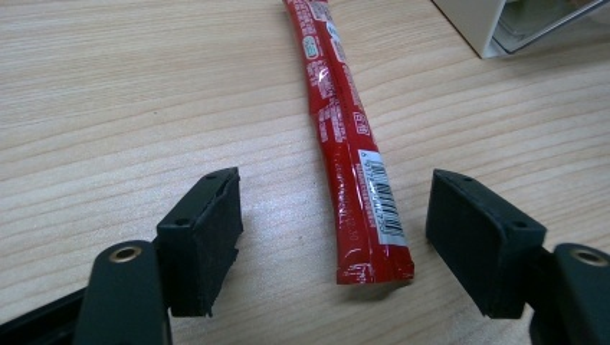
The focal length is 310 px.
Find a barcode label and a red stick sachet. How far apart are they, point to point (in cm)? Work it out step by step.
Barcode label: pixel (390, 233), depth ~ 9.6 cm
Red stick sachet: pixel (373, 255), depth ~ 9.2 cm
Gap across the image ~ 0.8 cm
Depth gap = 9.6 - 9.2 = 0.4 cm
Total distance = sqrt(gap across the image**2 + depth gap**2) = sqrt(0.8**2 + 0.4**2) = 0.9 cm
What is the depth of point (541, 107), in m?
0.141
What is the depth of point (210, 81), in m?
0.142
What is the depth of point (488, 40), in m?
0.148
